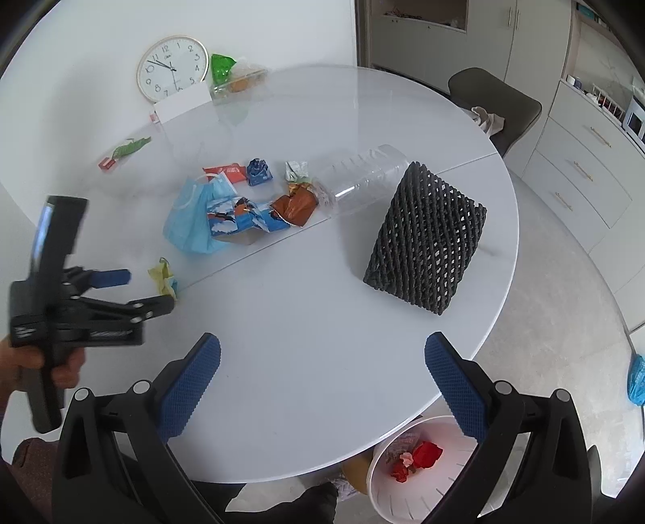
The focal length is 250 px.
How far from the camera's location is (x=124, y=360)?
0.229 m

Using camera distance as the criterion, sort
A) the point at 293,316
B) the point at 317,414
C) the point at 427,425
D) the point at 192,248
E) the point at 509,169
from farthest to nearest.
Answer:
the point at 509,169
the point at 427,425
the point at 192,248
the point at 293,316
the point at 317,414

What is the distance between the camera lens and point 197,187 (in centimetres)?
24.1

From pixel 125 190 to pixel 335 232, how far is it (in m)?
0.504

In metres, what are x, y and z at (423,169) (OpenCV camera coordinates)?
(0.097, -0.092, 0.212)

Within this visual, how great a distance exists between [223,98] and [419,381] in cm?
88.1

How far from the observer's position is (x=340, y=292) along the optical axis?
0.855 feet

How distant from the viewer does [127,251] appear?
32.3cm

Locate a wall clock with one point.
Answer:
[172,67]

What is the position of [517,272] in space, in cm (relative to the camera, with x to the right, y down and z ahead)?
(105.2, 3.9, 103.8)

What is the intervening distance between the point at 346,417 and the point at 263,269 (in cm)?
18.2

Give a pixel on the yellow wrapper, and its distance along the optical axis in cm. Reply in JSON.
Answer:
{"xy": [163, 275], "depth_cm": 25.7}

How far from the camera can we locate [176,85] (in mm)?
558

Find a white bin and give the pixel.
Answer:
[419, 472]

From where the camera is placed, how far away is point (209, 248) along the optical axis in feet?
0.960

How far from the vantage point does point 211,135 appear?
1.577 feet

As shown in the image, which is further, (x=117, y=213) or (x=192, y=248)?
(x=117, y=213)

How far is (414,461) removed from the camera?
46.6 cm

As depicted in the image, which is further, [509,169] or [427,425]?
[509,169]

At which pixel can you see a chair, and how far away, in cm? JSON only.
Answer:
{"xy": [500, 104], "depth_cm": 55.7}

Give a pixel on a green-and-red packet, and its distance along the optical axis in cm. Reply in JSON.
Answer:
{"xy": [124, 150], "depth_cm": 52.6}

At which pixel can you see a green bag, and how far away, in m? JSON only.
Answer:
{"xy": [221, 67], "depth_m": 0.599}

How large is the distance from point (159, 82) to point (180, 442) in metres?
0.948
